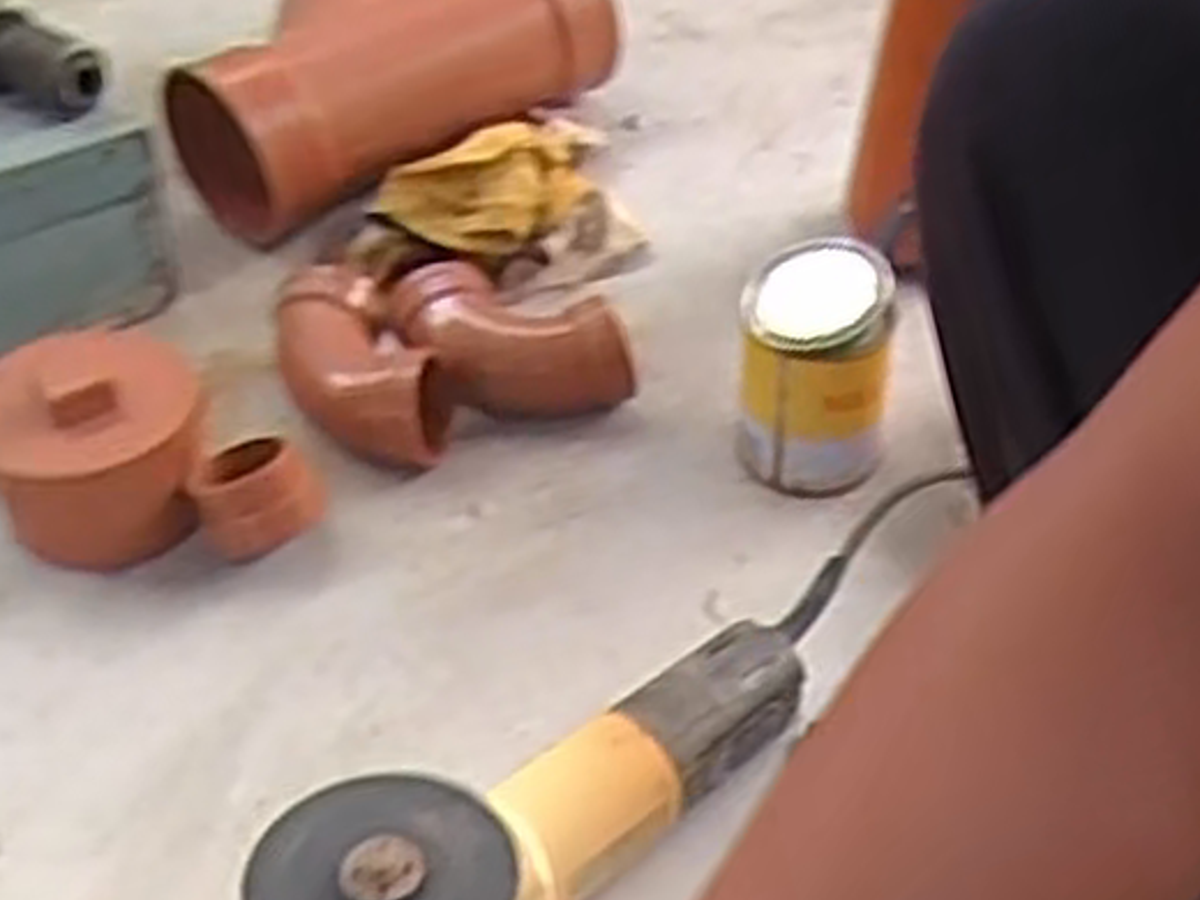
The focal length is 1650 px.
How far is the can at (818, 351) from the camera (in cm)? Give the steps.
Endpoints: (819, 238), (814, 498)
Actual span ≈ 14.2 cm
Apparent span = √((819 − 814)² + (498 − 238)²) = 260 px
Distance = focal length × actual span ÷ apparent span = 1650 × 14.2 ÷ 260 = 90.1 cm
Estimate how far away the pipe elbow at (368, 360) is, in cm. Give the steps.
Endpoints: (287, 284), (433, 468)
Actual span ≈ 13.2 cm
Apparent span = √((433 − 287)² + (468 − 284)²) = 235 px
Distance = focal length × actual span ÷ apparent span = 1650 × 13.2 ÷ 235 = 92.7 cm
